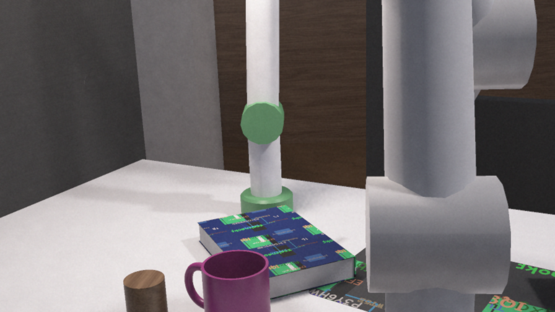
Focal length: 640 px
[INFO] the mug at (231, 290) distance to camera: 0.67 meters
[INFO] the book at (284, 248) depth (from camera): 0.86 meters
[INFO] the point at (329, 278) camera distance: 0.82 meters
